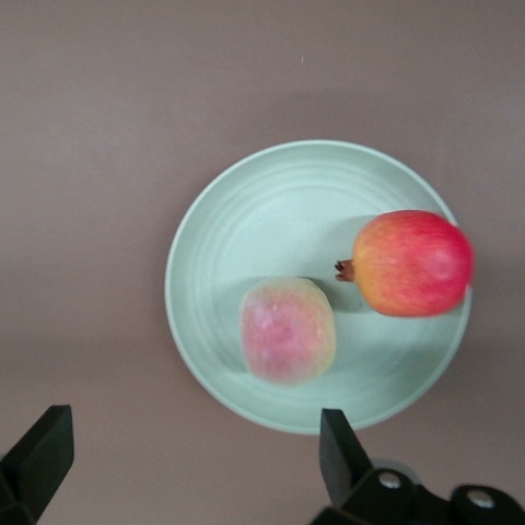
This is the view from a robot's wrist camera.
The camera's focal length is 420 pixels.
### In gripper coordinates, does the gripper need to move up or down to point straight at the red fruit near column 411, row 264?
Up.

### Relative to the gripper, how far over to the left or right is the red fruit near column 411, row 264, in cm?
Right by 13.0 cm.

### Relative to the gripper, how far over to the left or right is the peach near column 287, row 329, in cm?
Right by 5.2 cm.

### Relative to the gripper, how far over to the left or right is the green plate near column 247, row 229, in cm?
Right by 2.8 cm.

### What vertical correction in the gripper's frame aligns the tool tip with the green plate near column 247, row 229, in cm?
Up by 6.7 cm.

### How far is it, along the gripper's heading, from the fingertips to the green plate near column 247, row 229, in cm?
18.5 cm.

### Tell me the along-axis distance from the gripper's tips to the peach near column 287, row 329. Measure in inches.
4.9 in.

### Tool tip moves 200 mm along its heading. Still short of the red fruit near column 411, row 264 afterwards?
No.

